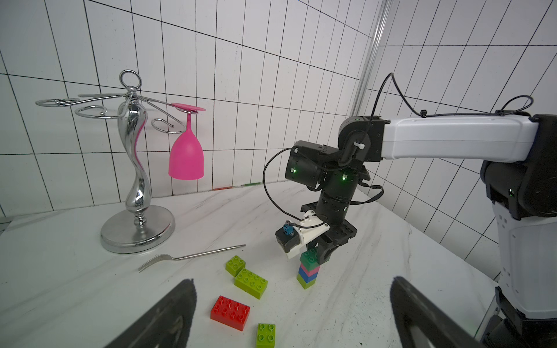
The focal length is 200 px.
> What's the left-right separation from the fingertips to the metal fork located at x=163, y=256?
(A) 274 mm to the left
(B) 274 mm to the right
A
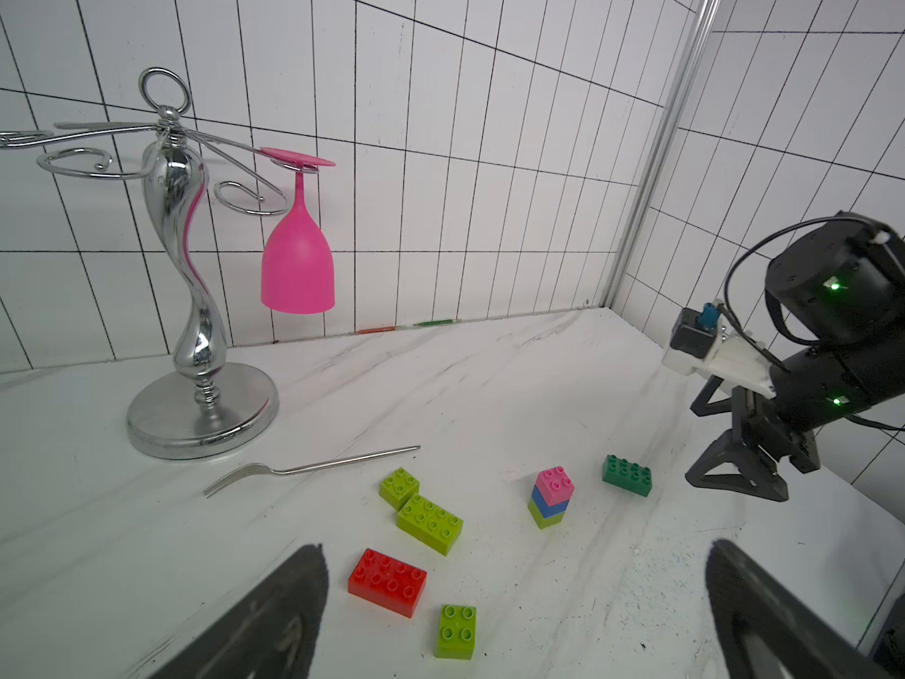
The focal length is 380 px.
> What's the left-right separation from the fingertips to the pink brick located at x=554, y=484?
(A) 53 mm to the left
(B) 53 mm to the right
B
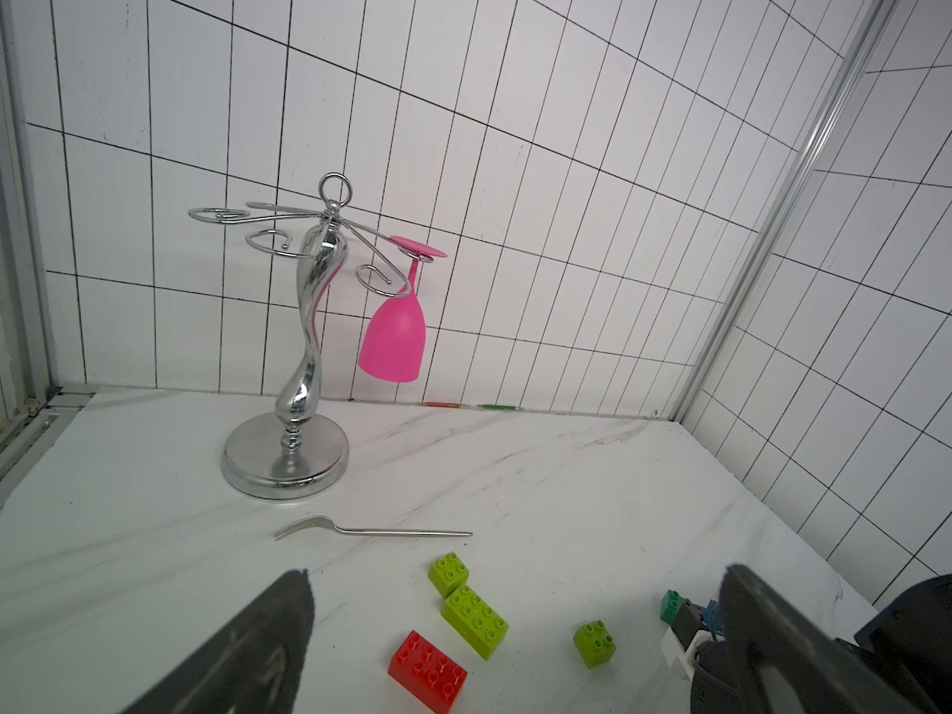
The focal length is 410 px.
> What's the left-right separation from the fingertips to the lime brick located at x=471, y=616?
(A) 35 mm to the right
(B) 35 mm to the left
B
